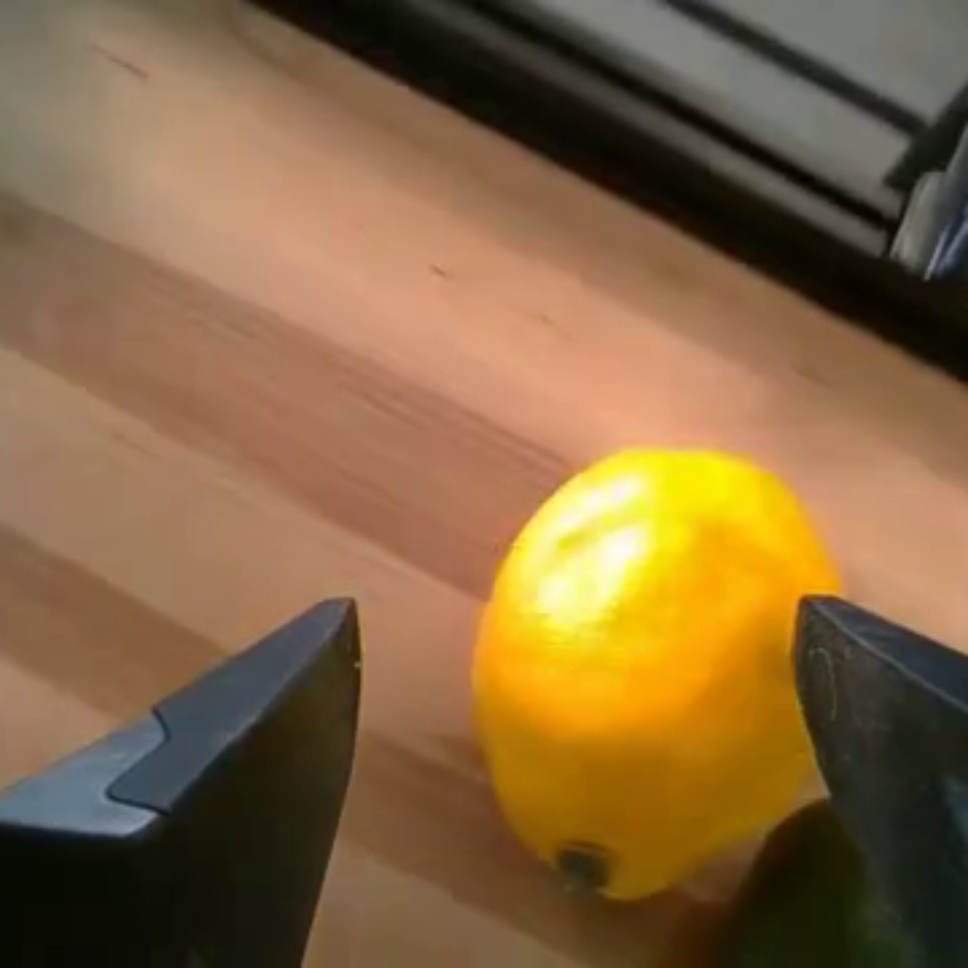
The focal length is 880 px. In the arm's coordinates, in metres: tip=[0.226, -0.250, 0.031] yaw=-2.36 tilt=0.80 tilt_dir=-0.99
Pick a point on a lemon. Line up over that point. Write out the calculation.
Lemon: at (641, 724)
Going straight down, the gripper lands at: (589, 639)
Gap right in the picture ≈ 0.006 m
Gap up in the picture ≈ -0.011 m
Picture right, in the arm's axes = (cos(yaw), sin(yaw)) = (cos(-2.36), sin(-2.36)) = (-0.710, -0.704)
Picture up, in the arm's axes = (-sin(yaw), cos(yaw)) = (0.704, -0.710)
Move = gap right * picture right + gap up * picture up = 0.006 * (-0.710, -0.704) + (-0.011) * (0.704, -0.710) = (-0.012, 0.004) m
Target = tip + move = (0.226, -0.250) + (-0.012, 0.004) = (0.214, -0.246) m
Distance to move = sqrt((-0.012)^2 + 0.004^2) = 0.013 m
Already lined up (within 0.02 m)? 0.013 < 0.02, so yes
